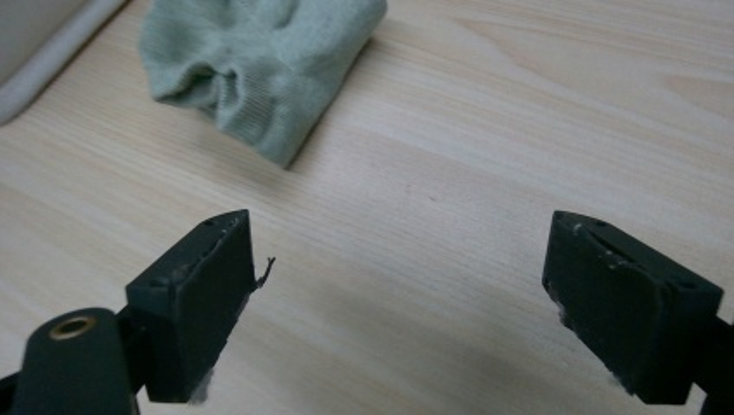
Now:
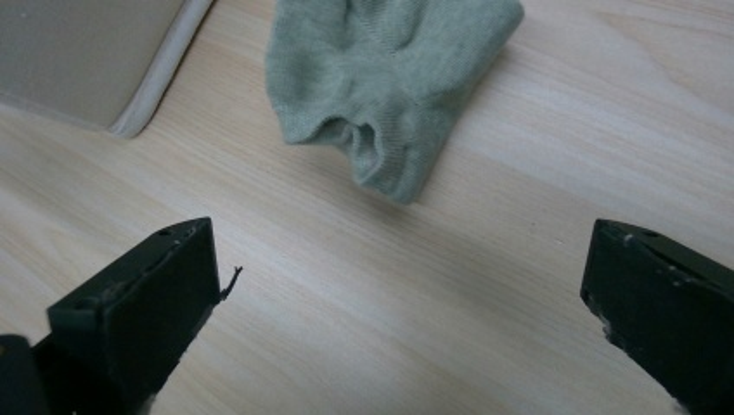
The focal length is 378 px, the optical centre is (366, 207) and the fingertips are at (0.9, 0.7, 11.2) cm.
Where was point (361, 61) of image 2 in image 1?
[240, 36]
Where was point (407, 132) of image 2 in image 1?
[276, 86]
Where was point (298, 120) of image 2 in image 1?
[166, 73]
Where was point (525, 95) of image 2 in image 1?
[397, 78]
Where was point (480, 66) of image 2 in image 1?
[349, 39]
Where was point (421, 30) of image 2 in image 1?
[298, 13]
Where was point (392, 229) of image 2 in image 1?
[267, 199]
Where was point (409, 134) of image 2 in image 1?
[277, 88]
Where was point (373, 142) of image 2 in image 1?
[235, 85]
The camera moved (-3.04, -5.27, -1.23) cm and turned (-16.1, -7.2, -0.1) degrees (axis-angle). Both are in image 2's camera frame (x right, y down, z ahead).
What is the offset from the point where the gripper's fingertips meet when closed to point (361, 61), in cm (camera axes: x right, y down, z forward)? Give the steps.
Same point in image 1: (240, 36)
Lens distortion: small
Without the rotation = (240, 36) rotated by (16.1, 7.2, 0.1) degrees = (273, -105)
Shift in y = -105 − 61 = -166 px
Pixels from centre = -105 − 207 = -312 px
Depth = (focal length × move down − pixels from centre × move ahead) ÷ shift = (378 × (-5.27) − (-312) × (-1.23)) ÷ (-166) = (-1992.06 − 383.76) ÷ (-166) = -2375.82 ÷ (-166) = 14.3 cm
Right of the camera = (x − centre x) × depth ÷ focal length = (361 − 366) × 14.3 ÷ 378 = -0.2 cm
Down from the camera = (y − centre y) × depth ÷ focal length = (61 − 207) × 14.3 ÷ 378 = -5.5 cm
Offset = (right, down, depth) − fingertips = (-0.2, -5.5, 14.3) − (0.9, 0.7, 11.2) = (-1.1, -6.2, 3.1) cm
Is that point where the fingertips would close? no
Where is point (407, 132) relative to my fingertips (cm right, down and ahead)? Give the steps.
Same point in image 1: (276, 86)
Lens distortion: small
Without the rotation = (276, 86) rotated by (16.1, 7.2, 0.1) degrees = (316, -42)
Shift in y = -42 − 132 = -174 px
Pixels from centre = -42 − 207 = -249 px
Depth = (focal length × move down − pixels from centre × move ahead) ÷ shift = (378 × (-5.27) − (-249) × (-1.23)) ÷ (-174) = (-1992.06 − 306.27) ÷ (-174) = -2298.33 ÷ (-174) = 13.2 cm
Right of the camera = (x − centre x) × depth ÷ focal length = (407 − 366) × 13.2 ÷ 378 = 1.4 cm
Down from the camera = (y − centre y) × depth ÷ focal length = (132 − 207) × 13.2 ÷ 378 = -2.6 cm
Offset = (right, down, depth) − fingertips = (1.4, -2.6, 13.2) − (0.9, 0.7, 11.2) = (0.5, -3.3, 2.0) cm
Is that point where the fingertips would close? no
